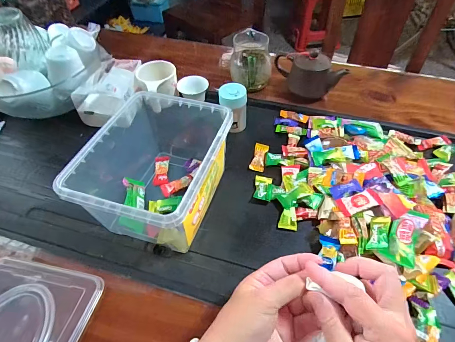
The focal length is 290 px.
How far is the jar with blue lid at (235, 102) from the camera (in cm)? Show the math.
Opposite edges: (233, 82), (233, 133)
Real span: about 9.3 cm
Span in the image = 133 - 82 = 51 px
Distance from the camera = focal length * real span / span in the image = 290 * 9.3 / 51 = 52.9 cm
